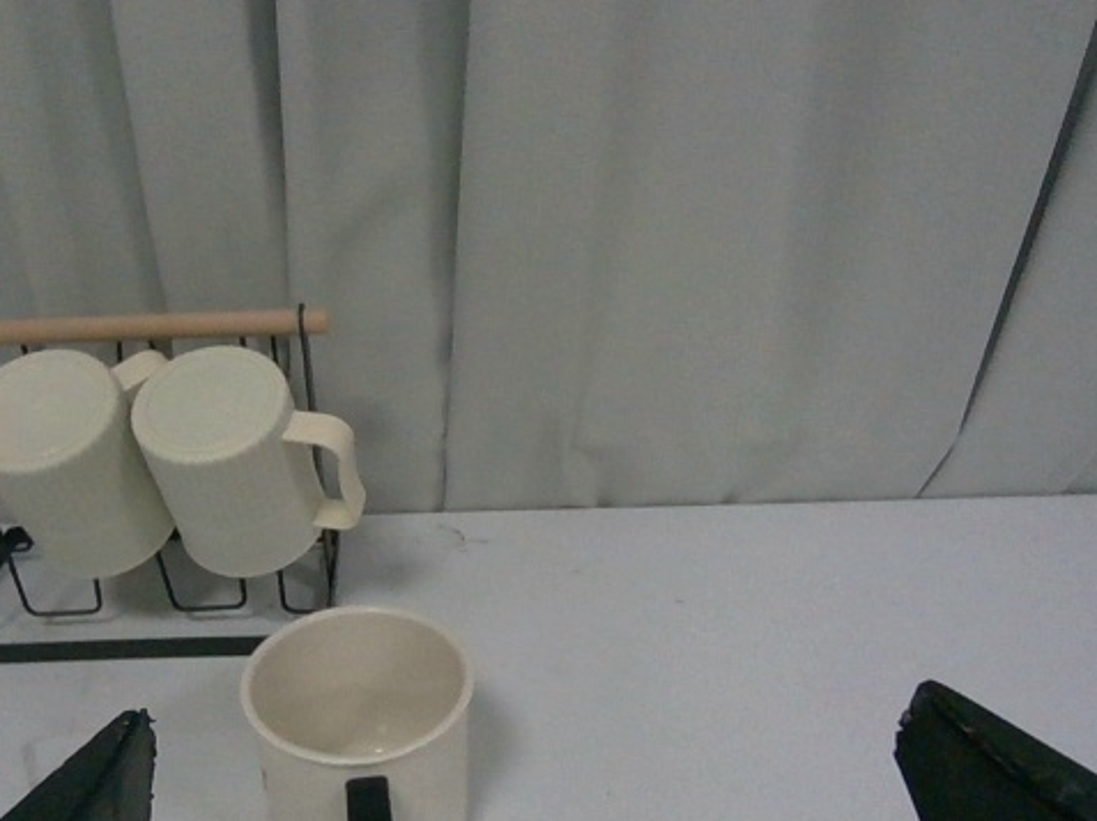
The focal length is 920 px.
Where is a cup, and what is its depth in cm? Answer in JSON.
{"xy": [355, 695], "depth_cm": 43.5}
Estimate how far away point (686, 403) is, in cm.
59.1
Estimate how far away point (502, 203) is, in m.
0.497
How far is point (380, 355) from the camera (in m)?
0.564
